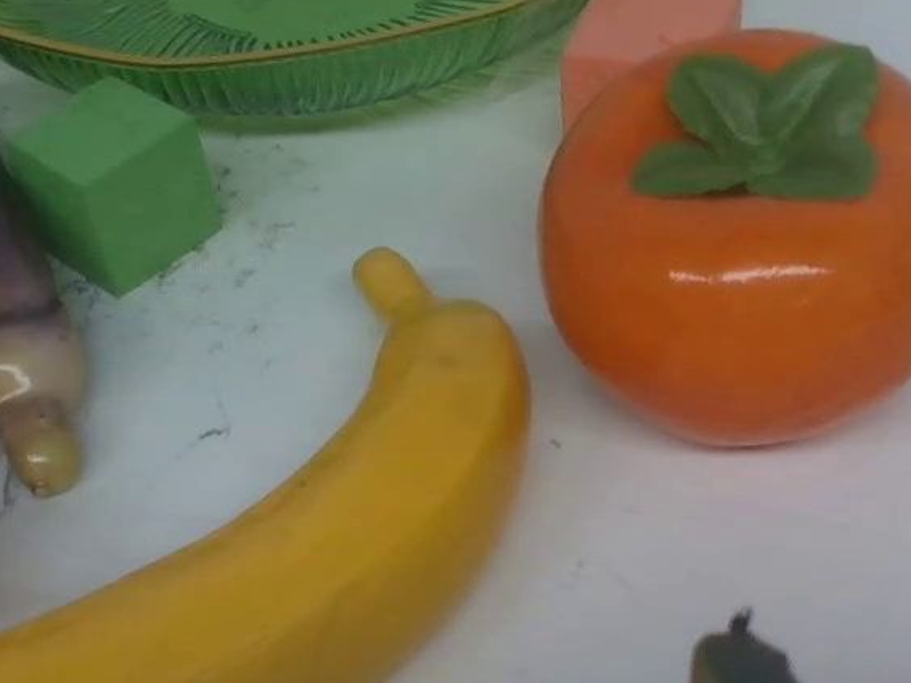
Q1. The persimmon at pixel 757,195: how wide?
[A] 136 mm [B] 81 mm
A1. [B] 81 mm

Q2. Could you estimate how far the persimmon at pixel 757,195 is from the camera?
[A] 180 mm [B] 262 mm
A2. [B] 262 mm

